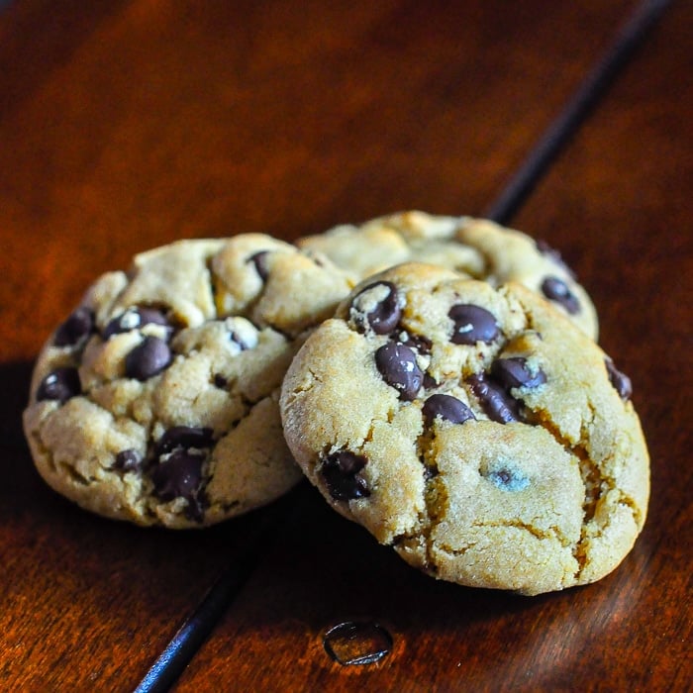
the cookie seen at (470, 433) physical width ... 2.6 in
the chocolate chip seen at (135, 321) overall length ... 0.5 in
